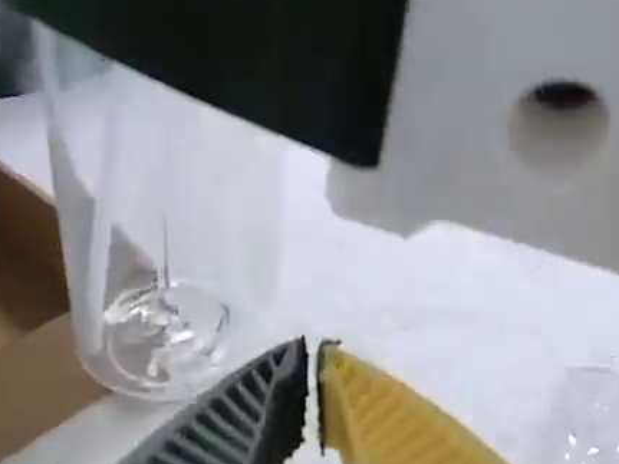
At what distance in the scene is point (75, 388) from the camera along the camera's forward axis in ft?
0.873

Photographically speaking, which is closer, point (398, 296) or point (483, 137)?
point (483, 137)

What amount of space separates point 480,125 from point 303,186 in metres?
0.368

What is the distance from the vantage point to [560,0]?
0.058m

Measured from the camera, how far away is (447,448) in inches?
3.78

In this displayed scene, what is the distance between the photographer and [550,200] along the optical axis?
2.63 inches

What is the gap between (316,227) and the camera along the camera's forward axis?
39.3 centimetres

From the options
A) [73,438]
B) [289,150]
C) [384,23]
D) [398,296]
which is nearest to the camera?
[384,23]

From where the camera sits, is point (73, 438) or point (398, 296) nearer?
point (73, 438)

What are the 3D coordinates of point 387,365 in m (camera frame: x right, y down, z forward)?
(0.036, 0.063, 0.303)

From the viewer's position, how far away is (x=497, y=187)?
0.068 metres

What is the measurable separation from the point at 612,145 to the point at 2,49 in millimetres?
521

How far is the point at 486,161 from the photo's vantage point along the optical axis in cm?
6.7

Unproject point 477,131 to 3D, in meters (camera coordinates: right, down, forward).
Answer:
(0.017, -0.010, 0.065)

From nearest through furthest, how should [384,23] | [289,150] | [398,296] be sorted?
[384,23] < [398,296] < [289,150]

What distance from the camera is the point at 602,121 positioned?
0.205 ft

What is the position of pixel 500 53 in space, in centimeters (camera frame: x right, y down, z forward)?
(1.8, -1.7, 6.1)

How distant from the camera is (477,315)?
0.335 metres

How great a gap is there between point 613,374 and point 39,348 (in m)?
0.253

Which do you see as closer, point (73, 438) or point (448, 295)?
point (73, 438)

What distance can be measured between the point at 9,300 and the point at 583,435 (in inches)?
10.82

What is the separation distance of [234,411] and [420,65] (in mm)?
63

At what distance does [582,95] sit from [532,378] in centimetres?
26.3
